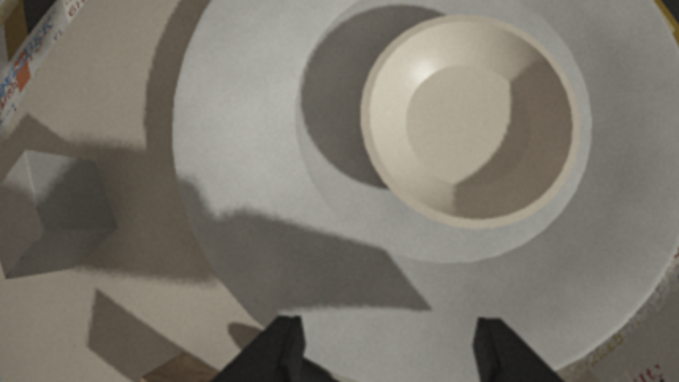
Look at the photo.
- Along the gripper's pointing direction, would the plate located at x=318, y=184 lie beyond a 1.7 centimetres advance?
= yes
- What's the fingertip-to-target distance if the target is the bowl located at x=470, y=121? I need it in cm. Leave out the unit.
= 7.8
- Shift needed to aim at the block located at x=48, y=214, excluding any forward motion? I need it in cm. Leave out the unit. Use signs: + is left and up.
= 13.1, 3.9
